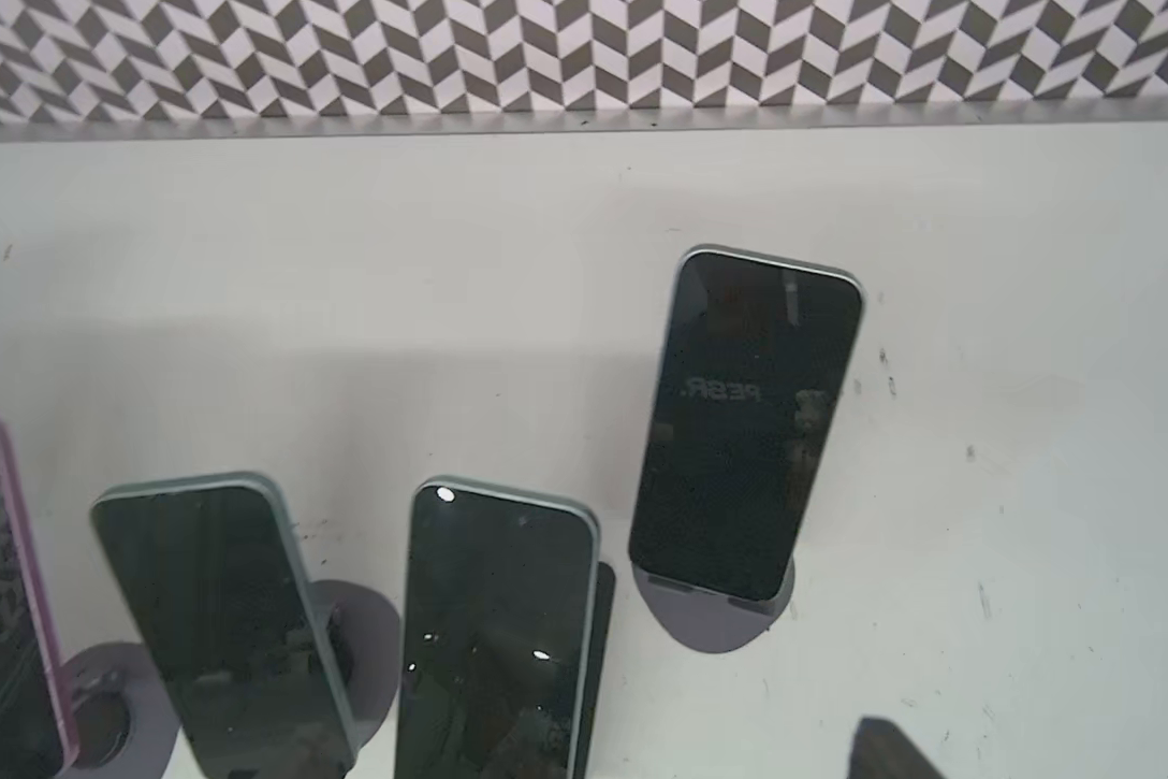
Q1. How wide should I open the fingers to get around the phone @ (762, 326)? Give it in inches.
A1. Approx. 2.6in

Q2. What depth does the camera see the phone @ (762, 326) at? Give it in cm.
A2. Approx. 27.0cm

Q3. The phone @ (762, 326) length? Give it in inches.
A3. Approx. 5.7in

